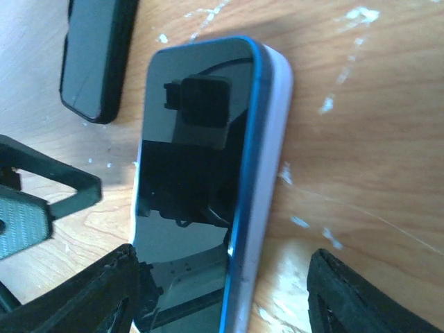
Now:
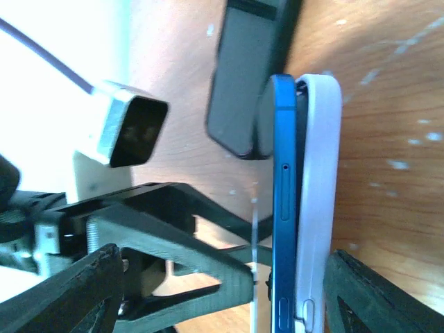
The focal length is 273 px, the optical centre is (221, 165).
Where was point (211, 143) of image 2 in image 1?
[69, 112]
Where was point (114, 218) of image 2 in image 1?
out of view
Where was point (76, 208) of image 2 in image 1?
out of view
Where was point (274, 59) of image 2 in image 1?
[117, 21]
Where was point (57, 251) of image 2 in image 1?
out of view
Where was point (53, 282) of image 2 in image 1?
on the gripper
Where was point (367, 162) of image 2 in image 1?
hidden
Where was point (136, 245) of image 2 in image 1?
out of view
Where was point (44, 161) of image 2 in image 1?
out of view
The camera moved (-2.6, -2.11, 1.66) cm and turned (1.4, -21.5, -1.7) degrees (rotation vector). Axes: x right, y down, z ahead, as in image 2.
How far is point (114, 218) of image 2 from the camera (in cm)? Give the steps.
In image 1: out of view, so can't triangulate
Depth by eye ≈ 12.6 cm
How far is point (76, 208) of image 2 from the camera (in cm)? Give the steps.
In image 1: out of view, so can't triangulate
Depth by eye ≈ 14.3 cm
